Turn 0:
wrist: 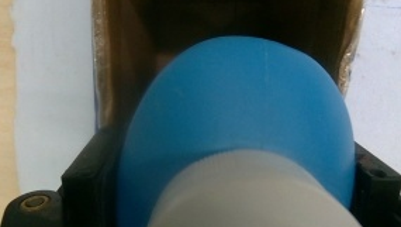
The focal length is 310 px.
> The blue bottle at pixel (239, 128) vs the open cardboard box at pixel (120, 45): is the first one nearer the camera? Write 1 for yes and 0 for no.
1
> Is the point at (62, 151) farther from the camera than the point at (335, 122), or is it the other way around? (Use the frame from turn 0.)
point at (62, 151)
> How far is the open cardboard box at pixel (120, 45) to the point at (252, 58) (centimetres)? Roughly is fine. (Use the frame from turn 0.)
8
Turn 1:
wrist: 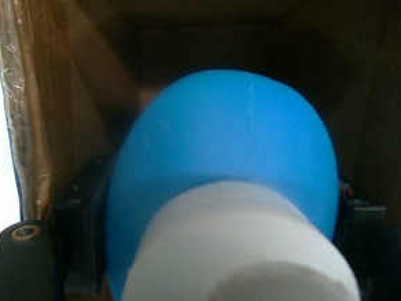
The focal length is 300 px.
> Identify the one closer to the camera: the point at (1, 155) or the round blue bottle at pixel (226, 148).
round blue bottle at pixel (226, 148)
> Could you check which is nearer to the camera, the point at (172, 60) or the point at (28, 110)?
point at (28, 110)
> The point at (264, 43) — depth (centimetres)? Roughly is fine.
22
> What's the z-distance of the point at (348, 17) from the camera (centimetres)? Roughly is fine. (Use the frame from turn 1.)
11
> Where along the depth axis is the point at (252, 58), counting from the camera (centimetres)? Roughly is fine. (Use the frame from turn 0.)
8
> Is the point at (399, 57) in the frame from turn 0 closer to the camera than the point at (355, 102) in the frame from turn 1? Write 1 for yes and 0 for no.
0
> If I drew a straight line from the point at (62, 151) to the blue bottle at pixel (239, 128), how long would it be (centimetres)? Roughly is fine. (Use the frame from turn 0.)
28
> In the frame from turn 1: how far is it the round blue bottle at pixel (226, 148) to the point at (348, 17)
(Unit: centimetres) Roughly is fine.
8
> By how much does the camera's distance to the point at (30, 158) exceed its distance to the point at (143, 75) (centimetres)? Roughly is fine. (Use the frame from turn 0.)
10
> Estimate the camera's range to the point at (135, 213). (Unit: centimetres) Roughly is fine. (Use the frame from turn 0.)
7
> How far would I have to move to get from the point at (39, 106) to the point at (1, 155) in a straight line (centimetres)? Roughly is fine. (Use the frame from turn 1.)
22
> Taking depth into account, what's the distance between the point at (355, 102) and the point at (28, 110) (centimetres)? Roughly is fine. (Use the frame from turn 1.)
10
